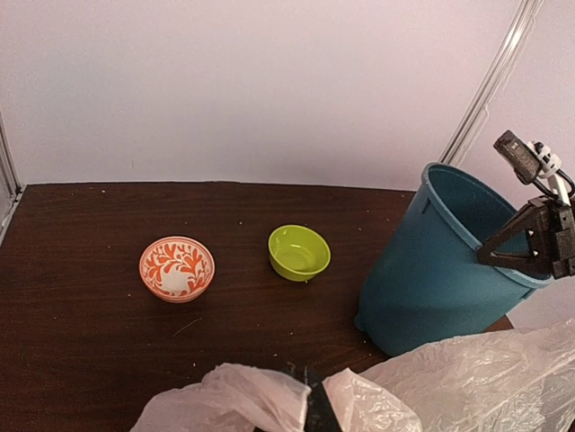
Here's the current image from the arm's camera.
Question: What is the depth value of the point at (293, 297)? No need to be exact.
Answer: It's roughly 51 cm from the lens.

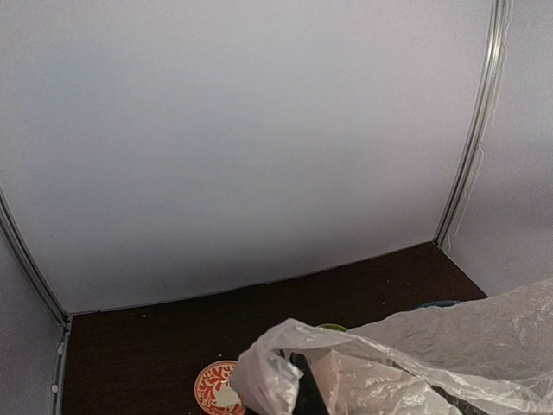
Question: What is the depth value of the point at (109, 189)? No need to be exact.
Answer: It's roughly 49 cm from the lens.

